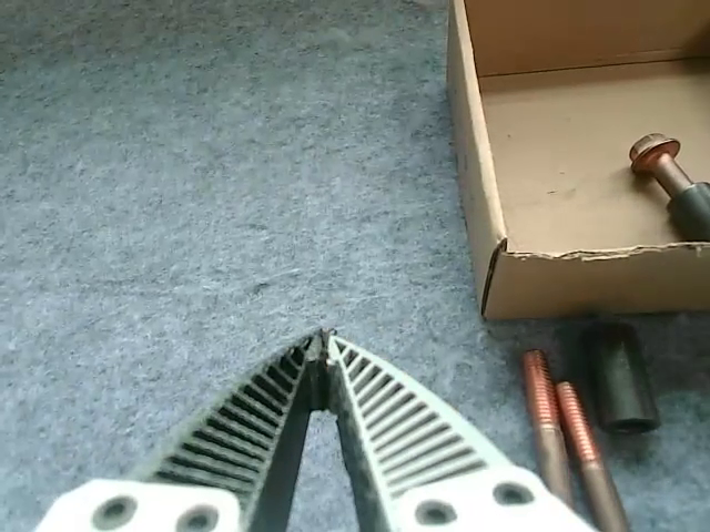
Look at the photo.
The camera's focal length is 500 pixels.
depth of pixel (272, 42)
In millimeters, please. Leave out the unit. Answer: 328
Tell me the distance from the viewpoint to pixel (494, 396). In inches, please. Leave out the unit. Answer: 7.2
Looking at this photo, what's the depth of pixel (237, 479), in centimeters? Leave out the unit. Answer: 8.3
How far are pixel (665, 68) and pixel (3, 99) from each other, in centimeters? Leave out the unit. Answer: 40.6
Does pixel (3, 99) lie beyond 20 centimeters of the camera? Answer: yes
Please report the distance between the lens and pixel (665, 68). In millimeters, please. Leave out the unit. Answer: 261
